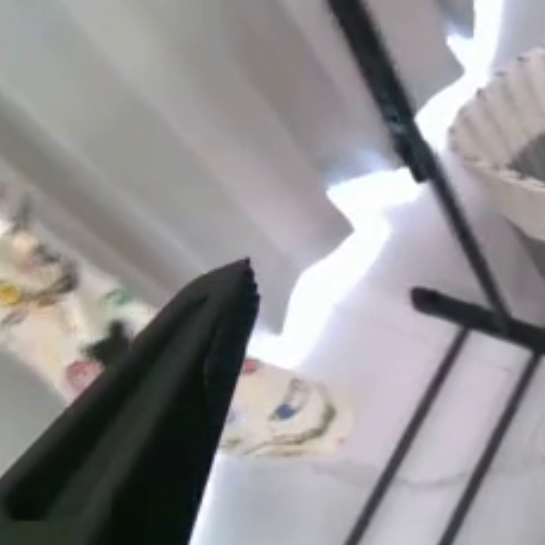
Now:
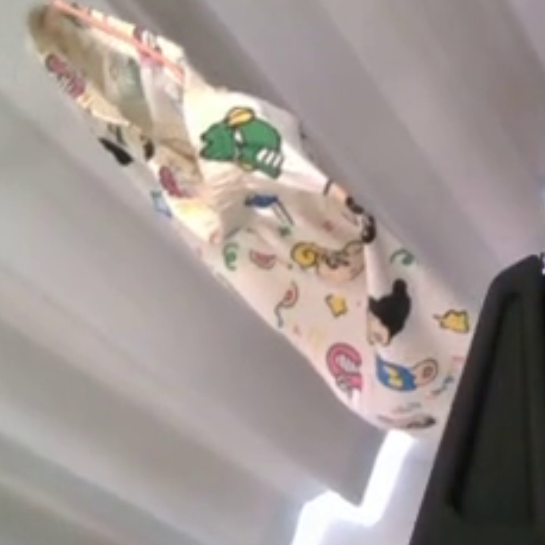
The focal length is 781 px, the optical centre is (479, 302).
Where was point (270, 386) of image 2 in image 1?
[6, 406]
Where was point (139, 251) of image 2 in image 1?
out of view
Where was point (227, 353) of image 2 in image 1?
out of view
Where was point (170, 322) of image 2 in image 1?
out of view
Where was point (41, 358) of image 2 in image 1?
out of view
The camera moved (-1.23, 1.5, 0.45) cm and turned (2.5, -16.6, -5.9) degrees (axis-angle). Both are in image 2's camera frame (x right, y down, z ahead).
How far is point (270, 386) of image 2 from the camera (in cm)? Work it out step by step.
Same point in image 1: (6, 406)
Lens distortion: small
Corrected for the turn = (6, 406) rotated by (-2.5, 16.6, 5.9) degrees = (265, 394)
Parallax in y = 394 − 386 = 8 px, too small to triangulate
Depth by eye ≈ 126.3 cm
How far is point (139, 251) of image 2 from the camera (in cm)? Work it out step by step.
Same point in image 1: out of view, so can't triangulate
Depth by eye ≈ 100.9 cm
